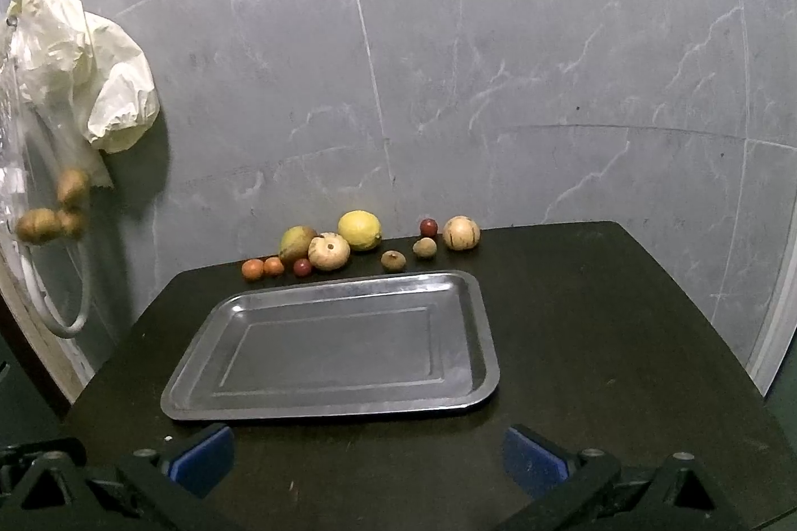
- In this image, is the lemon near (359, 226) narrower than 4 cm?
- no
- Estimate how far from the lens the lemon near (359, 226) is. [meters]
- 0.537 m.
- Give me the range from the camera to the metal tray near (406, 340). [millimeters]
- I'd estimate 396 mm.
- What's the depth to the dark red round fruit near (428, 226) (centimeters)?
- Approximately 55.9 cm.
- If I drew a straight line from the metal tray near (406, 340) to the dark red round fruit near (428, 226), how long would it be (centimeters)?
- Estimated: 22.4 cm.
